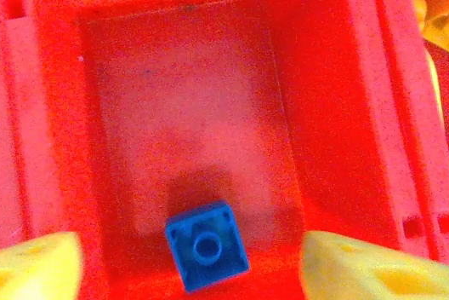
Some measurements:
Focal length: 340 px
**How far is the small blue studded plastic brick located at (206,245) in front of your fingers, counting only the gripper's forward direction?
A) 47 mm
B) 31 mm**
A)

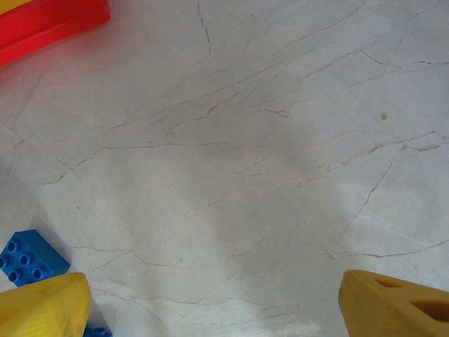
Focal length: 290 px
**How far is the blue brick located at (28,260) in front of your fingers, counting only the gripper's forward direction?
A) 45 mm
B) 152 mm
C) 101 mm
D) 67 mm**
C)

